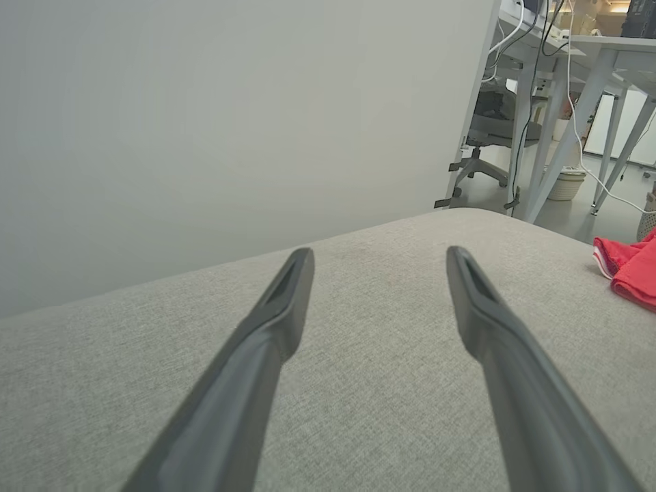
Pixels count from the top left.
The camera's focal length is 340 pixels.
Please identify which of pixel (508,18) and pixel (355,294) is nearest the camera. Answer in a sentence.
Of pixel (355,294) and pixel (508,18), the one nearer the lens is pixel (355,294).
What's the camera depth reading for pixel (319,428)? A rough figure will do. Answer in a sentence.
Looking through the camera, pixel (319,428) is about 16 cm away.
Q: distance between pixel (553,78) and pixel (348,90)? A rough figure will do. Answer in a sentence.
distance from pixel (553,78) to pixel (348,90) is roughly 94 cm
